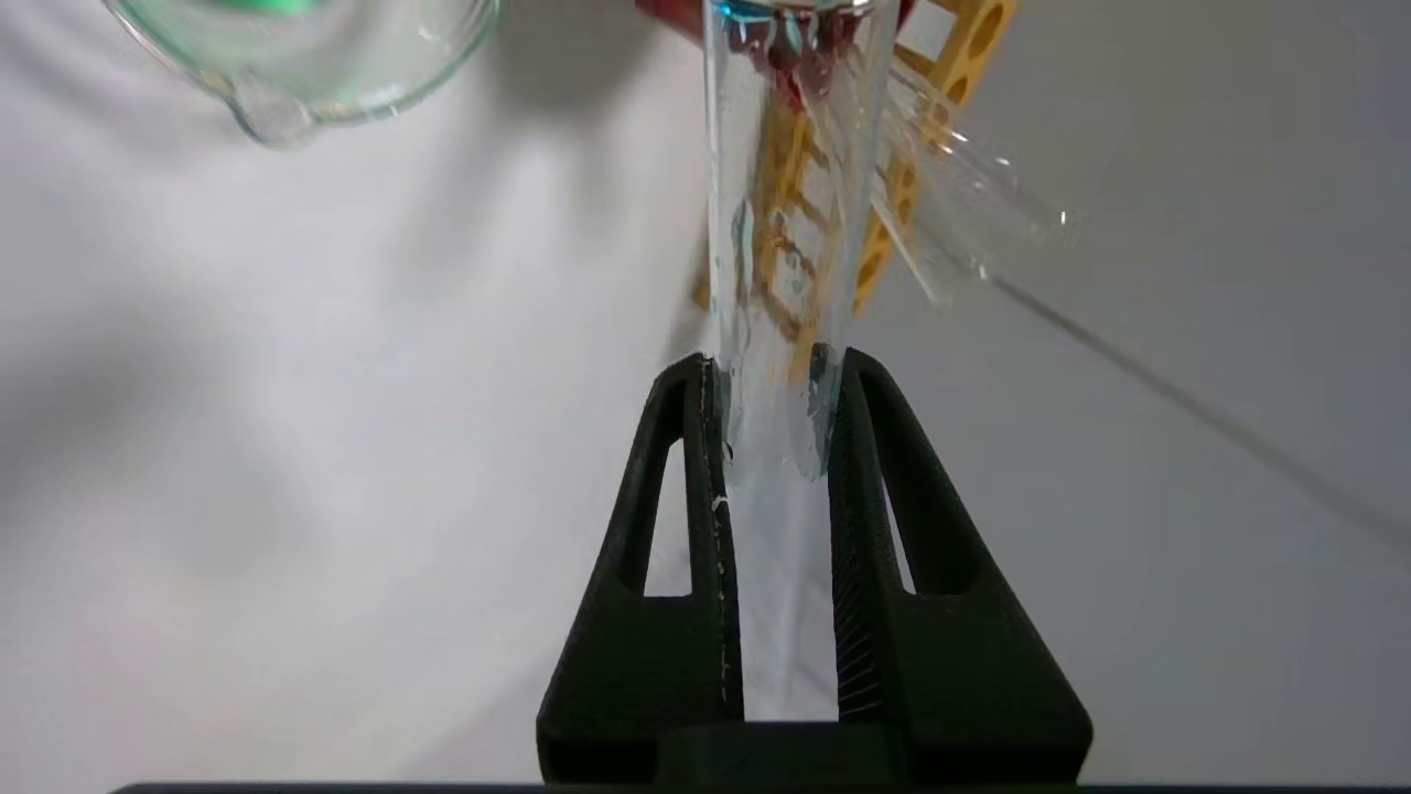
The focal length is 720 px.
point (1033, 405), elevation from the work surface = 19.4 centimetres
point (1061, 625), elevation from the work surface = 32.3 centimetres
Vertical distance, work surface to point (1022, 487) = 22.8 centimetres
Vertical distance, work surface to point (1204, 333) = 24.8 centimetres
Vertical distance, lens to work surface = 19.2 centimetres
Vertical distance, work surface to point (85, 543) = 0.0 centimetres
